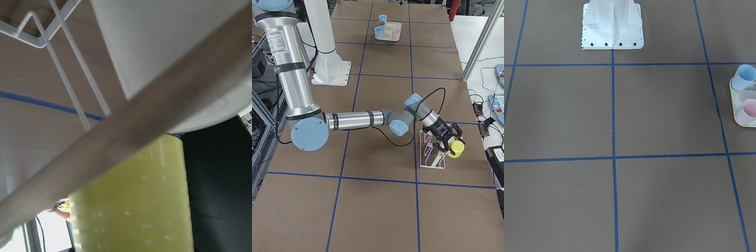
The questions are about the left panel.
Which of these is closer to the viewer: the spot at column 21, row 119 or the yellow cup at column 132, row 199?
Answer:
yellow cup at column 132, row 199
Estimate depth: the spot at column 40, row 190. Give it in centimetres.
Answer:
8.1
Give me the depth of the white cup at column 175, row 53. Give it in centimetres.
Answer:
9.2
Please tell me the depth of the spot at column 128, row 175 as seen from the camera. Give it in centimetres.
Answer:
10.7
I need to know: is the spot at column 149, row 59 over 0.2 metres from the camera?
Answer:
nope
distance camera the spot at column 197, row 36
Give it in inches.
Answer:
3.4
